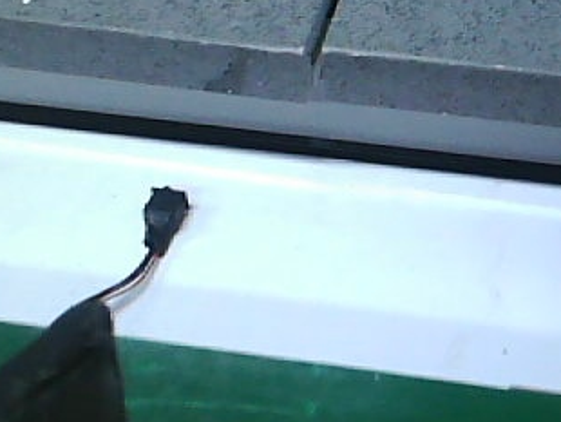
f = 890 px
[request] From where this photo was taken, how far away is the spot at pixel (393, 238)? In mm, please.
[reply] Roughly 505 mm.
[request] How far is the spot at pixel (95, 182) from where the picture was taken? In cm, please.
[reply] Roughly 55 cm.
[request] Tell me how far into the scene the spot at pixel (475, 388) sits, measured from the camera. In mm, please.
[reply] Roughly 365 mm.
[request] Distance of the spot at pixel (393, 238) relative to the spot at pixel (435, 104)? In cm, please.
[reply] Roughly 8 cm.
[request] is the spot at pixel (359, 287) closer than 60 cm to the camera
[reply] Yes.
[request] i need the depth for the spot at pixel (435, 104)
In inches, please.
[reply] Roughly 19 in.
